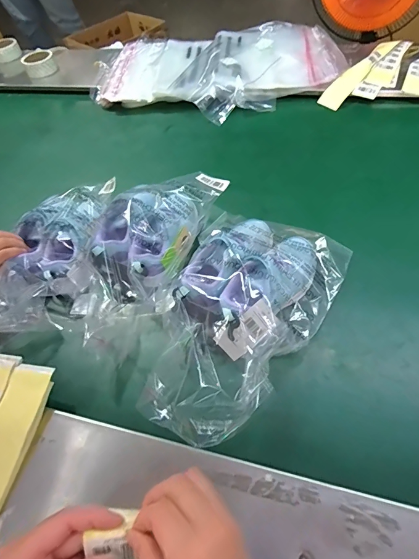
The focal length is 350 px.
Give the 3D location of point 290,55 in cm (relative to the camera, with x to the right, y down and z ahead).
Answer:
(19.7, -55.1, 80.1)

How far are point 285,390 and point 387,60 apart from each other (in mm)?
784

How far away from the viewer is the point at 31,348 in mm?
511

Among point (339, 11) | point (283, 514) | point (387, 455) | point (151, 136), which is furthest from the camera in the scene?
point (339, 11)

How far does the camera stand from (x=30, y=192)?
30.44 inches

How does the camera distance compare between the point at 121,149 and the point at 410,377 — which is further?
the point at 121,149

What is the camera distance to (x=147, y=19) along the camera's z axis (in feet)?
5.19

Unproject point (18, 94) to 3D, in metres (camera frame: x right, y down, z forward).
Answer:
(-0.575, -0.560, 1.002)

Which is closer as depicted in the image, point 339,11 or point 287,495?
point 287,495

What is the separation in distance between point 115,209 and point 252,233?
218 mm

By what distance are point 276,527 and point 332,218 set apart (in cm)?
43.8

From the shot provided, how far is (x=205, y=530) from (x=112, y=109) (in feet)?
2.91

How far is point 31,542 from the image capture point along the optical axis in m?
0.28

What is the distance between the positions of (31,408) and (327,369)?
0.36m

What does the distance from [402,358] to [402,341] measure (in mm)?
25

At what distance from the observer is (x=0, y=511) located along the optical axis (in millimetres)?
381

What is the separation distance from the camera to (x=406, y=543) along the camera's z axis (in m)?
0.34

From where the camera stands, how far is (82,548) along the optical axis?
0.30 meters

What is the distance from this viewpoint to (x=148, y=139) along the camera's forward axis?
31.63 inches

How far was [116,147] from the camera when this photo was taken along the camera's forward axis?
810 millimetres

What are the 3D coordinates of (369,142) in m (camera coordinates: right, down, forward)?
(0.325, -0.282, 0.684)

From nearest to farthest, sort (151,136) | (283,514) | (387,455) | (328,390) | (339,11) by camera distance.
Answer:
(283,514)
(387,455)
(328,390)
(151,136)
(339,11)

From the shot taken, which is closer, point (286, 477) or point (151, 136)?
point (286, 477)
